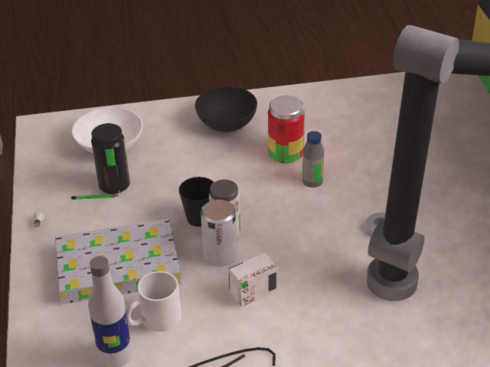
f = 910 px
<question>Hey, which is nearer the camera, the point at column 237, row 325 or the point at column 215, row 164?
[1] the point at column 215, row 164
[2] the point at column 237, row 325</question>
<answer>2</answer>
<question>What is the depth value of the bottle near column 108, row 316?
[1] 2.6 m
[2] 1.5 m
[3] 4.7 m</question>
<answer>2</answer>
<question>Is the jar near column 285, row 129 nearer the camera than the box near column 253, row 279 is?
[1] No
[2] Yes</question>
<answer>1</answer>
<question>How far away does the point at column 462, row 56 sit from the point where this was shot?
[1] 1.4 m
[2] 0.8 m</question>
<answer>1</answer>
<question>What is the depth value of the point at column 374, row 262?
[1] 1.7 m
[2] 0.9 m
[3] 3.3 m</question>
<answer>1</answer>
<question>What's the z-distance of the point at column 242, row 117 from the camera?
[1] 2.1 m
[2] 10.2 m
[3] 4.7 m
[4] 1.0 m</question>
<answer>1</answer>
